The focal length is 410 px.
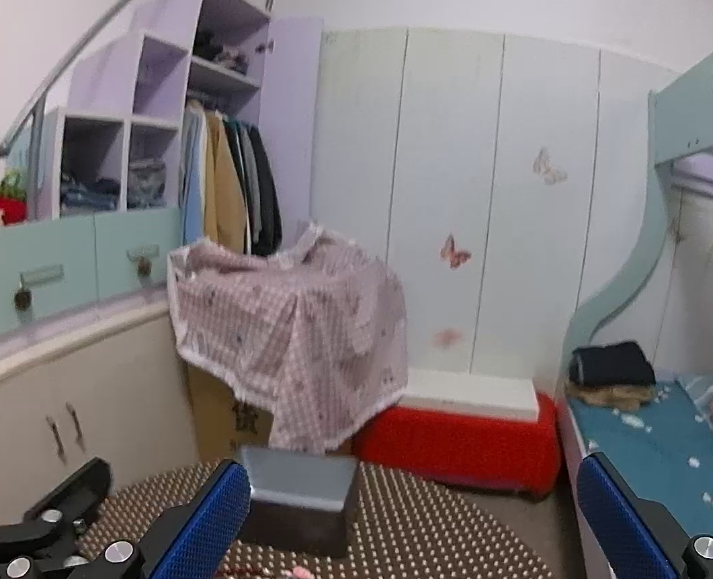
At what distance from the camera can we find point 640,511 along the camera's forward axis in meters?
0.066

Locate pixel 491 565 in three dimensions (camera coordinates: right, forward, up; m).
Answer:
(0.131, 0.333, -0.275)

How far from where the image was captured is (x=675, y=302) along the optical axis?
1.344 metres

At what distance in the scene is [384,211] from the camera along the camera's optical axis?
1.707m

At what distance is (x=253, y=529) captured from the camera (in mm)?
366

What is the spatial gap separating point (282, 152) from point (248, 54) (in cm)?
53.9

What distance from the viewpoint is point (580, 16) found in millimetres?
1303

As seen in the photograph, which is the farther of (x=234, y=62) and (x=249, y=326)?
(x=234, y=62)

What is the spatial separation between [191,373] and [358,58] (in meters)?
1.423

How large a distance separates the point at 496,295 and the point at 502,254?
0.559 ft

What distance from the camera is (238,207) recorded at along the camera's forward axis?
4.816 feet

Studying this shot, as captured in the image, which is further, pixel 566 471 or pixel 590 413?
pixel 566 471

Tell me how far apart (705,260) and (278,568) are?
1827mm

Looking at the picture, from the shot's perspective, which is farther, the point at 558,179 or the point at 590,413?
the point at 558,179

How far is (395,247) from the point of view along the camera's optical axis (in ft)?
5.631

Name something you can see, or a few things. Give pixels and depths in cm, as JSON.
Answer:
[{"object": "box", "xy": [298, 502], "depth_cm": 35.3}]

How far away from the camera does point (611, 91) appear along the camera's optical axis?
1.320 m

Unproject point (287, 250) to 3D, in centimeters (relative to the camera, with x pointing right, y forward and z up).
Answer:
(-29.9, 177.7, 17.3)
